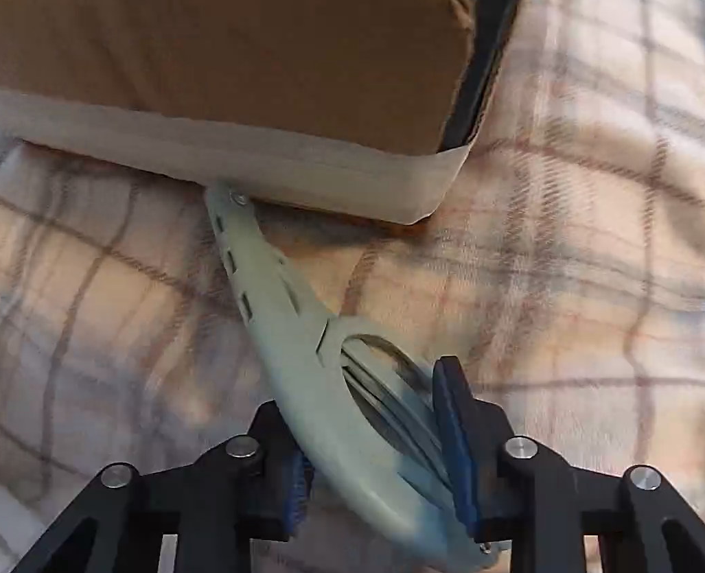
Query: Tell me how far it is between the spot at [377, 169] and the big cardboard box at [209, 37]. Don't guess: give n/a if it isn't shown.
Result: 5.2 cm
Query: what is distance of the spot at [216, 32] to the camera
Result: 7.0 cm
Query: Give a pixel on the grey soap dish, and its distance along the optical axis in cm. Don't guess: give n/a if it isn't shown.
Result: n/a
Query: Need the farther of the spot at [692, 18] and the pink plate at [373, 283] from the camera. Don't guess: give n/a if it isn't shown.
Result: n/a
